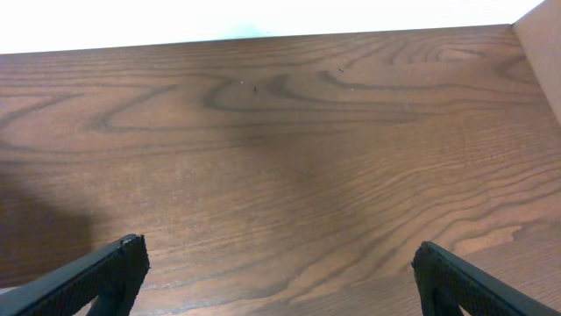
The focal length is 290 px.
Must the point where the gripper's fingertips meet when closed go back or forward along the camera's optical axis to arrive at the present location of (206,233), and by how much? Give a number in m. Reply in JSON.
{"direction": "forward", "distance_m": 0.231}

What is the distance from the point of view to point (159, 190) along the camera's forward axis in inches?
12.96

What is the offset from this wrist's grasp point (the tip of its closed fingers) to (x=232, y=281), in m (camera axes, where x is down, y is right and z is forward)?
(0.104, -0.050, 0.221)

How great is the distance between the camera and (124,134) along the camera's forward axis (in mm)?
340

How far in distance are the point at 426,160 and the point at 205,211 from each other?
31.0cm

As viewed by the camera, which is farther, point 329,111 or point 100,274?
point 329,111

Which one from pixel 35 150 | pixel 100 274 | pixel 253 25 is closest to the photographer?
pixel 100 274

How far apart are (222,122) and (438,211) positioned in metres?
0.313

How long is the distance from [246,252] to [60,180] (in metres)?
0.224

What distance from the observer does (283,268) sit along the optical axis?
12.94 inches

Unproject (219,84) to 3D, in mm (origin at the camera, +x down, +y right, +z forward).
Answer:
(-96, -78, 381)

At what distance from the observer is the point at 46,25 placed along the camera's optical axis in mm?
316

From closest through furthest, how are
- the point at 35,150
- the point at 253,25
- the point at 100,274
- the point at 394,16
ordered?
the point at 100,274 → the point at 35,150 → the point at 253,25 → the point at 394,16

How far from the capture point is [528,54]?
1.628ft

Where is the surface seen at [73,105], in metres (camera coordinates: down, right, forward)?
(-0.061, -0.247, 0.339)

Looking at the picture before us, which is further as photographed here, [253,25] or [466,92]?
[466,92]

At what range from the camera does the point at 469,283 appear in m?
0.069

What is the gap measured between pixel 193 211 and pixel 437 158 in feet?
1.126

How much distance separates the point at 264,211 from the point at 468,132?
1.097 ft

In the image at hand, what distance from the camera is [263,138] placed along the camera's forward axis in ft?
1.214

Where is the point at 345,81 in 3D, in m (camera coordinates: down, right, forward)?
(-0.111, 0.100, 0.418)

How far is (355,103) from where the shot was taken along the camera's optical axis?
410 millimetres

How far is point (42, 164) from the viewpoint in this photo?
1.035 feet

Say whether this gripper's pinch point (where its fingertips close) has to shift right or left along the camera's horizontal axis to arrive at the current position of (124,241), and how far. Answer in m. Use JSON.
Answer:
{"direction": "left", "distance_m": 0.048}

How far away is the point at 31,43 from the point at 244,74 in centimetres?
25.5

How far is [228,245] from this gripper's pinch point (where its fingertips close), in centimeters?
24.7

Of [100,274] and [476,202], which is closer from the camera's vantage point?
[100,274]
